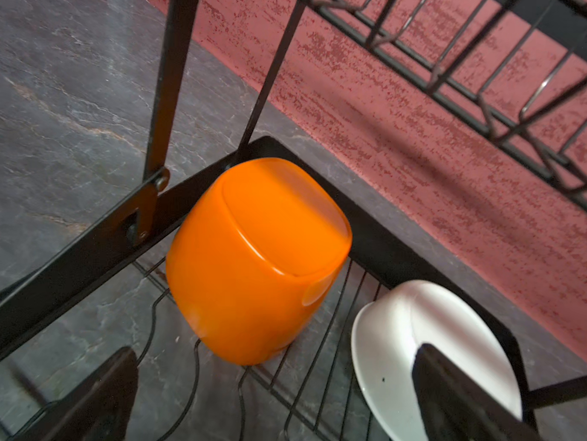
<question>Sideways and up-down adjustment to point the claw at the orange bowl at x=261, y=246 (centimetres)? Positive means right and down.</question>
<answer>-0.7, -0.4</answer>
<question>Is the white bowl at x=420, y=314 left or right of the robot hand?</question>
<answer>right</answer>
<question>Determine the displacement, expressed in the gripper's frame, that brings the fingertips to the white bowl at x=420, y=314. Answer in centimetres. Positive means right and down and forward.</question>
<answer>10.2, 6.8, 8.5</answer>
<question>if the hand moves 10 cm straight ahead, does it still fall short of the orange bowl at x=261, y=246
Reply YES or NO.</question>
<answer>NO</answer>
